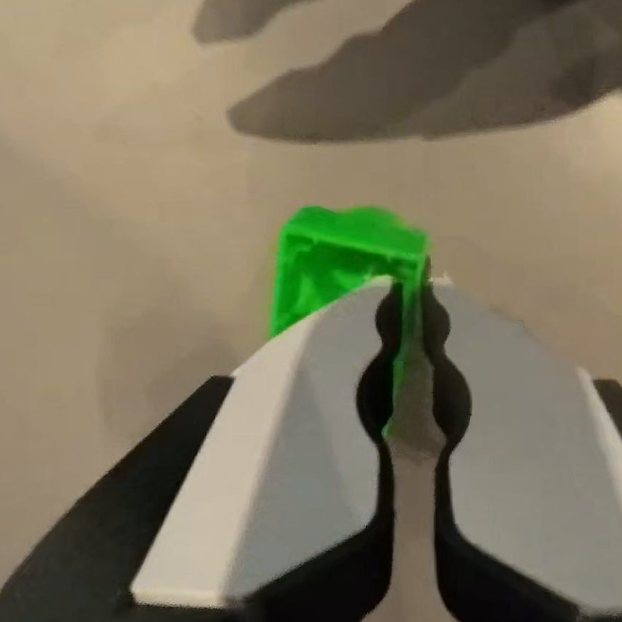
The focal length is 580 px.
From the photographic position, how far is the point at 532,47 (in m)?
0.145

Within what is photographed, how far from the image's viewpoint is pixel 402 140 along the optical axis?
0.539ft

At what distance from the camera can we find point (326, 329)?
0.108 metres

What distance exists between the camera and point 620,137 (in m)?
0.140

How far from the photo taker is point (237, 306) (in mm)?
197

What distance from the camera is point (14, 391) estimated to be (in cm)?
24.5

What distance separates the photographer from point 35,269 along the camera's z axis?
0.749 feet
